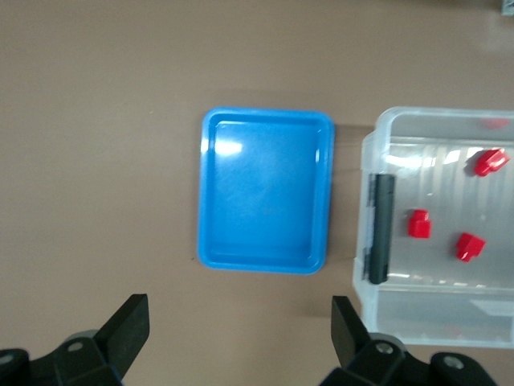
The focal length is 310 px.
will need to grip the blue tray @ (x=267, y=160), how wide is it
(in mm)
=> Approximately 265 mm.
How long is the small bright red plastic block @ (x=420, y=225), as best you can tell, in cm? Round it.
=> I make the small bright red plastic block @ (x=420, y=225) about 6 cm.
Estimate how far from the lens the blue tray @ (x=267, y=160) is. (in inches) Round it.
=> 26 in, roughly.
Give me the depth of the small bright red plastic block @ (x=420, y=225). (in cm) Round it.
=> Maybe 63 cm.
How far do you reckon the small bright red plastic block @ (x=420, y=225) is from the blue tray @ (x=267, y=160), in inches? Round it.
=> 13 in or so.
